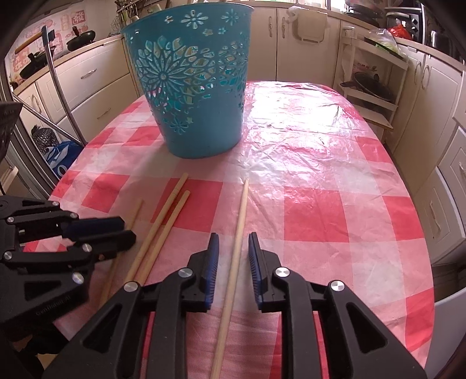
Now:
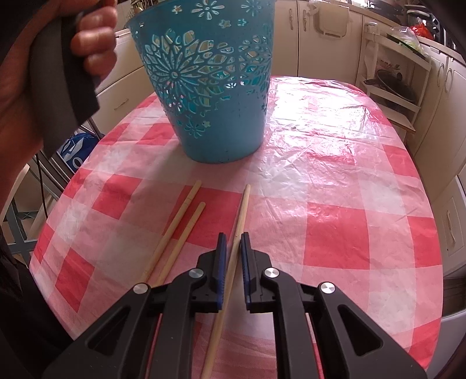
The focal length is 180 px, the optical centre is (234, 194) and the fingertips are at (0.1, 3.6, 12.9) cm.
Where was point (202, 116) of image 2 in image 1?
[186, 113]
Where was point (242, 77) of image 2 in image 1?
[221, 78]
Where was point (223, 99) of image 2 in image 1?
[205, 97]
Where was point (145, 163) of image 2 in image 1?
[132, 162]
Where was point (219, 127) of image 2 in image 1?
[201, 124]
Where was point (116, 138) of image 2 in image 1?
[103, 141]
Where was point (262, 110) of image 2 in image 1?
[239, 107]
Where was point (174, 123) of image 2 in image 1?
[160, 121]
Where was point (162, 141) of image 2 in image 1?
[148, 141]
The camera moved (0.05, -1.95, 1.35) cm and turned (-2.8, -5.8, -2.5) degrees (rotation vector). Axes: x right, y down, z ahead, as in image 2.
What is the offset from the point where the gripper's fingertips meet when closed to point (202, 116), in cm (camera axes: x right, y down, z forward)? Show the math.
Match in image 1: (186, 113)
Lens distortion: too large to triangulate
Depth ≈ 13.5 cm
Right of the camera ≈ -2.6 cm
Down from the camera ≈ -6.4 cm
From the fingertips = (right, down, depth) − fingertips = (-2.6, -6.4, 13.5) − (0.1, 3.6, 12.9) = (-2.7, -10.0, 0.6) cm
Between the fingers? no
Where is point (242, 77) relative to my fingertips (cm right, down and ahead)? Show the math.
Match in image 1: (221, 78)
Lens distortion: too large to triangulate
Depth ≈ 11.3 cm
Right of the camera ≈ 0.6 cm
Down from the camera ≈ -8.8 cm
From the fingertips = (right, down, depth) − fingertips = (0.6, -8.8, 11.3) − (0.1, 3.6, 12.9) = (0.5, -12.4, -1.6) cm
Between the fingers? no
